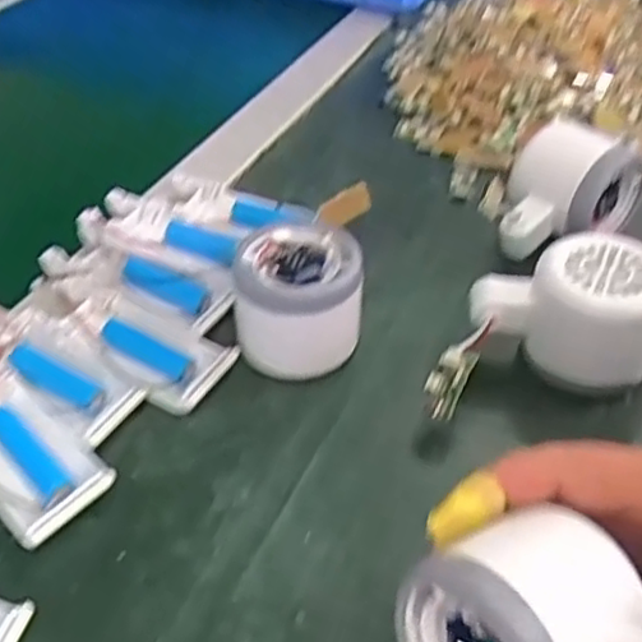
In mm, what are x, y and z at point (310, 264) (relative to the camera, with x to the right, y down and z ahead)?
(-5, -26, 371)

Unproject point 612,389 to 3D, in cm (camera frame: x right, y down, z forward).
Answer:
(13.0, 3.1, 36.7)

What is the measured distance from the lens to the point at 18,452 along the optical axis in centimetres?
33.1

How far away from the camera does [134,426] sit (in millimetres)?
359

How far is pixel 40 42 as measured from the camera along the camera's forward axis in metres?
0.87

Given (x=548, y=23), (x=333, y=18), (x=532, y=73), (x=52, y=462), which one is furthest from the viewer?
(x=333, y=18)

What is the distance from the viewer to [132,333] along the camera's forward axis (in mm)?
384

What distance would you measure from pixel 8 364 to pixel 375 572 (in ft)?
0.61

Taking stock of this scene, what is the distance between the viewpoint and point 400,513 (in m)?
0.33

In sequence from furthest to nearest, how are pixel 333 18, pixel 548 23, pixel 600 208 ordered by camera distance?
pixel 333 18 > pixel 548 23 > pixel 600 208

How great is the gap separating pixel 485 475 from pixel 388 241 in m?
0.21

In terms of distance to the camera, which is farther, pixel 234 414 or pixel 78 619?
pixel 234 414

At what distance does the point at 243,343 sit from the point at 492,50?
0.34 metres

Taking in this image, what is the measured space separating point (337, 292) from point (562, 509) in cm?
14.1

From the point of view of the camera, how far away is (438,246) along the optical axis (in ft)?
1.54

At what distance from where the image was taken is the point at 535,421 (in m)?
0.37

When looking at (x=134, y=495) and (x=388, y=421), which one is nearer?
(x=134, y=495)

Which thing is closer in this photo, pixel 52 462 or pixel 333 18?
pixel 52 462

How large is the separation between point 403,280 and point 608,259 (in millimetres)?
113

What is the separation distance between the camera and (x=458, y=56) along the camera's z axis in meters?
0.60

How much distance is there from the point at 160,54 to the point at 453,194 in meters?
0.47

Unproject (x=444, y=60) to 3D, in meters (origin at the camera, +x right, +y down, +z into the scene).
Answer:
(0.092, -0.194, 0.600)

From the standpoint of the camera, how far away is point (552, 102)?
54.9cm
